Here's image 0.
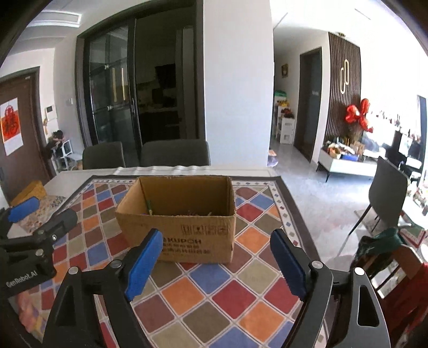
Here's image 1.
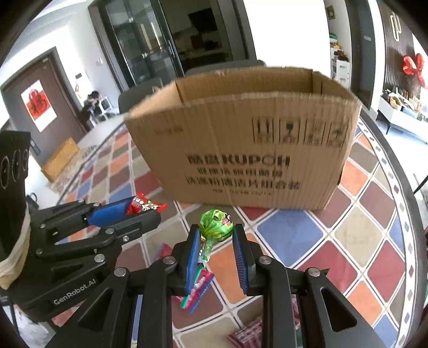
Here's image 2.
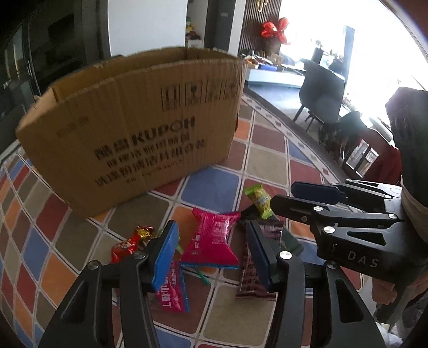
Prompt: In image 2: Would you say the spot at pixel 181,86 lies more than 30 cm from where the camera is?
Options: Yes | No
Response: No

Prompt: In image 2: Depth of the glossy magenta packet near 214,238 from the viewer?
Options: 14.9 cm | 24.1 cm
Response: 14.9 cm

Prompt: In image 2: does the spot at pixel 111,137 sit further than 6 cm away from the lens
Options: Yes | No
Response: Yes

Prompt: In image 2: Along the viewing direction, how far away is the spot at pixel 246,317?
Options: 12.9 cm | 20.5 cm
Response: 12.9 cm

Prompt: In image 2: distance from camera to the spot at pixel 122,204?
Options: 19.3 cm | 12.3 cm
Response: 19.3 cm

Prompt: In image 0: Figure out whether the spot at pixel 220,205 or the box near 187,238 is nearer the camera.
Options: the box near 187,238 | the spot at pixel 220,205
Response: the box near 187,238

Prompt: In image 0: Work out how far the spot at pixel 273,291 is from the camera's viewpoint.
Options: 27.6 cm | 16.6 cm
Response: 27.6 cm

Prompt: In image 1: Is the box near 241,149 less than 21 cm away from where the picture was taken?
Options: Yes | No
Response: Yes

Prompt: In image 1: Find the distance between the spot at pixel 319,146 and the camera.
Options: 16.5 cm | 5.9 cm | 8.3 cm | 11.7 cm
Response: 11.7 cm

